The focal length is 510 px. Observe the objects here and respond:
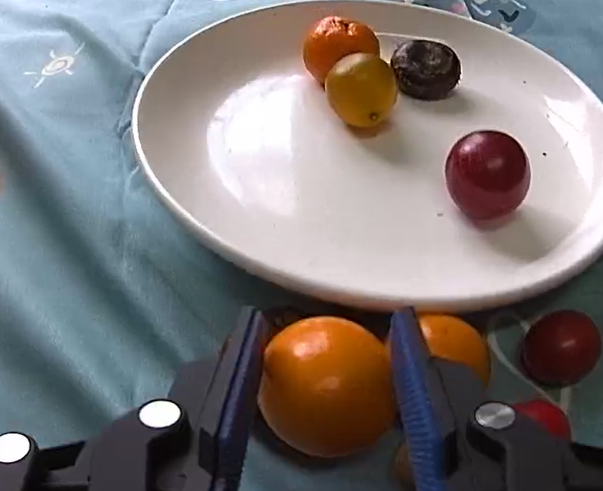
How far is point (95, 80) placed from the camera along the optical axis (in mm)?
286

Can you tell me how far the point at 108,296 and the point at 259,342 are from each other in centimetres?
10.0

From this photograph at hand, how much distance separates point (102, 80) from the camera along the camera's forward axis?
286mm

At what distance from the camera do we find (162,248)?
0.660 ft

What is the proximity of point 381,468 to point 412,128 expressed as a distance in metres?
0.181

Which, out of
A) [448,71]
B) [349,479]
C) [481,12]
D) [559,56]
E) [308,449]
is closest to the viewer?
[308,449]

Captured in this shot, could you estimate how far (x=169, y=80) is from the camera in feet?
0.834

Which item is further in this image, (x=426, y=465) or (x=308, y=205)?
(x=308, y=205)

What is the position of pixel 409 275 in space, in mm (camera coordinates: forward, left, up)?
(200, -43, -12)

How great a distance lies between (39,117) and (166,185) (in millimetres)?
126

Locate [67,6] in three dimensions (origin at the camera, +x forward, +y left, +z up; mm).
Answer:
(386, 216, 209)

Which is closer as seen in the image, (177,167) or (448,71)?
(177,167)

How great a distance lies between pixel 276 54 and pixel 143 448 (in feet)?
0.899

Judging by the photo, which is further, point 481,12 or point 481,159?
point 481,12

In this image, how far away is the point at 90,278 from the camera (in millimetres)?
192

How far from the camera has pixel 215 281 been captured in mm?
198

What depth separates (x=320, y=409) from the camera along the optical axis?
110 millimetres

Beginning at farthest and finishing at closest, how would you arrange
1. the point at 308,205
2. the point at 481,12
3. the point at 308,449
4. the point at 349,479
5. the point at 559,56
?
1. the point at 481,12
2. the point at 559,56
3. the point at 308,205
4. the point at 349,479
5. the point at 308,449

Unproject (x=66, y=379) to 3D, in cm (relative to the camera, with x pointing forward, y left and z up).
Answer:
(16.3, 8.4, -5.0)

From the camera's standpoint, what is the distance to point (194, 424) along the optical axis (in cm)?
8.4

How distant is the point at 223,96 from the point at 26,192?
0.122 metres

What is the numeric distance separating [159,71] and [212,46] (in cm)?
4.7

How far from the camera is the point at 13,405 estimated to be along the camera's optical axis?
160 mm
